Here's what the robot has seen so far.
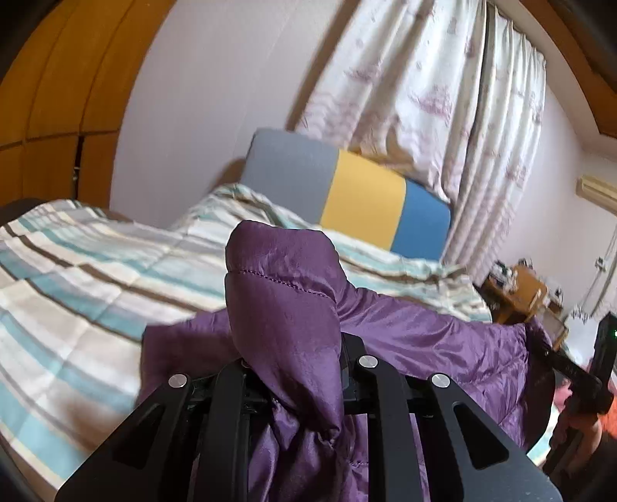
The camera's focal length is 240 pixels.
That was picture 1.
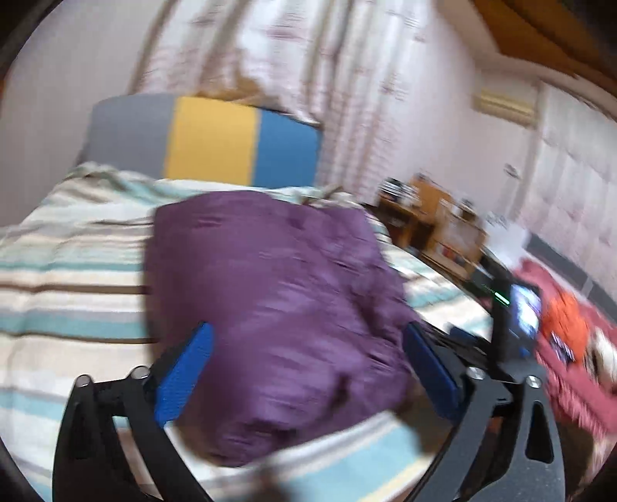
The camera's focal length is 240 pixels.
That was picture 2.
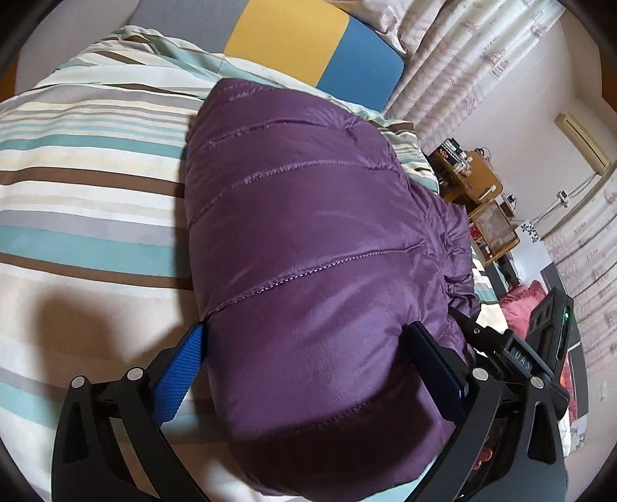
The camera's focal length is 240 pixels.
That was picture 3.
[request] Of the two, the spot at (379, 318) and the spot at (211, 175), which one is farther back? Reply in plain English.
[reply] Comparing the spot at (379, 318) with the spot at (211, 175), the object at greater depth is the spot at (211, 175).
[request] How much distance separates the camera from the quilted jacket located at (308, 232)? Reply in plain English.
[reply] From the viewpoint of this photo, the quilted jacket located at (308, 232) is 0.109 m away.
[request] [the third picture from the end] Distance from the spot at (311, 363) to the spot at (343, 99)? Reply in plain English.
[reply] Measured point to point, the spot at (343, 99) and the spot at (311, 363) are 1.292 m apart.
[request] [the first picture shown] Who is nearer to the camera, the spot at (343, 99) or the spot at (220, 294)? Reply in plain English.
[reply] Between the spot at (343, 99) and the spot at (220, 294), the one more in the foreground is the spot at (220, 294).
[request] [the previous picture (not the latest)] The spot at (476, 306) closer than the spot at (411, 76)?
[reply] yes
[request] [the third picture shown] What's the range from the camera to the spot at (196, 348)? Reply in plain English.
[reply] The camera sees the spot at (196, 348) at a depth of 0.092 m.
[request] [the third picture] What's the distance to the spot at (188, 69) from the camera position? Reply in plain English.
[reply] The camera is separated from the spot at (188, 69) by 0.384 m.
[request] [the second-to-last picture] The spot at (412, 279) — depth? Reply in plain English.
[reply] The spot at (412, 279) is at a depth of 0.488 m.
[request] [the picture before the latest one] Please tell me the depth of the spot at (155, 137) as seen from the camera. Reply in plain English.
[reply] The scene depth at the spot at (155, 137) is 0.695 m.
